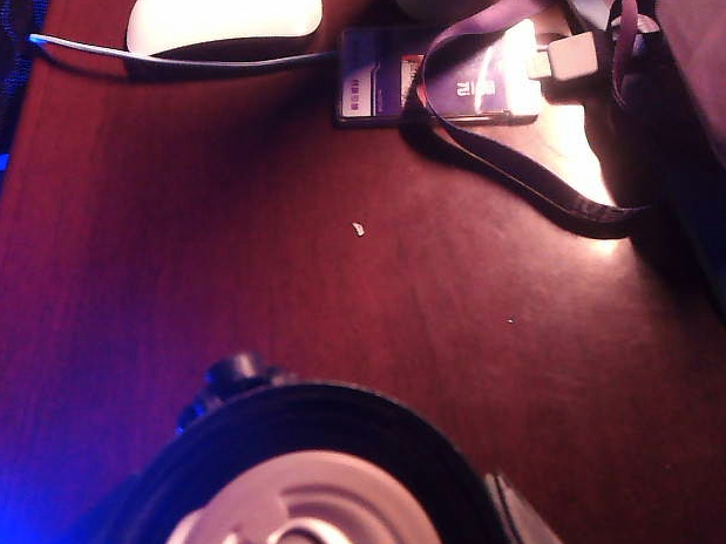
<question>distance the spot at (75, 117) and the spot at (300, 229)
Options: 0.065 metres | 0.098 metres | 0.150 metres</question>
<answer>0.150 metres</answer>
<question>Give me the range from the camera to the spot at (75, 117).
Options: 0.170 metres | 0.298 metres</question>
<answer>0.298 metres</answer>
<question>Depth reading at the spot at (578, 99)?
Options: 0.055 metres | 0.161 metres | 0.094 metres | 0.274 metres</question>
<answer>0.274 metres</answer>
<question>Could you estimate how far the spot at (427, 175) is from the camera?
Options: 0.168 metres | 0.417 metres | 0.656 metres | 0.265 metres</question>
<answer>0.265 metres</answer>
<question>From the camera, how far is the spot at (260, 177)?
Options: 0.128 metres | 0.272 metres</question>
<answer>0.272 metres</answer>
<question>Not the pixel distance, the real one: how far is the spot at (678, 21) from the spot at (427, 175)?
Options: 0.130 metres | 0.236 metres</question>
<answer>0.130 metres</answer>
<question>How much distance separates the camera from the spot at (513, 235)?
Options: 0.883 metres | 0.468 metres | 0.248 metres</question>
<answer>0.248 metres</answer>
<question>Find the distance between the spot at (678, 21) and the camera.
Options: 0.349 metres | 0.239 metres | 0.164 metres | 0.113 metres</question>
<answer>0.239 metres</answer>
